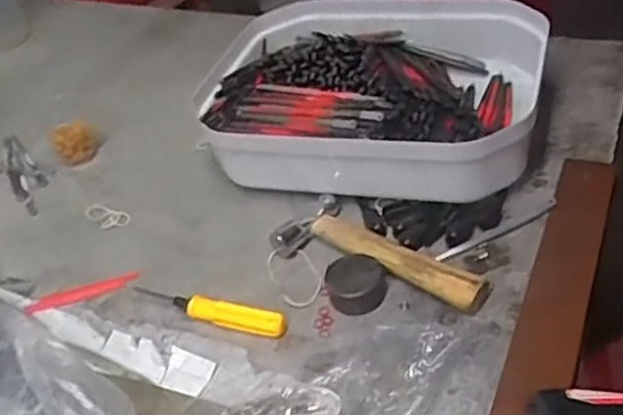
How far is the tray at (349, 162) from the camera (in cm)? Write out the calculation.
Opposite edges: (193, 99), (538, 99)
Real span parallel to the image plane ≈ 29.2 cm
Apparent span = 538 - 193 = 345 px
Focal length ≈ 700 px
Depth = focal length * real span / apparent span = 700 * 29.2 / 345 = 59.2 cm
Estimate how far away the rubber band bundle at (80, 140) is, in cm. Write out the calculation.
Opposite edges: (50, 141), (103, 141)
Real span parallel to the image plane ≈ 4.8 cm
Apparent span = 103 - 50 = 53 px
Depth = focal length * real span / apparent span = 700 * 4.8 / 53 = 63.4 cm
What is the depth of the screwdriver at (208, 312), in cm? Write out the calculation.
Opposite edges: (134, 289), (286, 322)
Real span parallel to the image plane ≈ 10.6 cm
Apparent span = sqrt((286 - 134)^2 + (322 - 289)^2) = 156 px
Depth = focal length * real span / apparent span = 700 * 10.6 / 156 = 47.6 cm
